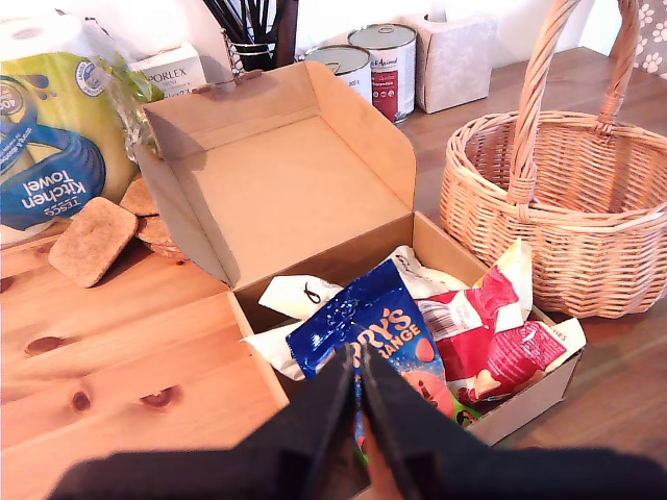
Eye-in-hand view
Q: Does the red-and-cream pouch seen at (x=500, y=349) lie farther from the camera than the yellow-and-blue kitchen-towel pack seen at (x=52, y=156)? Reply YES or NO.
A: NO
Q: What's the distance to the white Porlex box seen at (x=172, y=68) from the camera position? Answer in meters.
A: 0.563 metres
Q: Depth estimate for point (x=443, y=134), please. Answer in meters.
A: 0.611 metres
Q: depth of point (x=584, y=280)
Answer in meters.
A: 0.344 metres
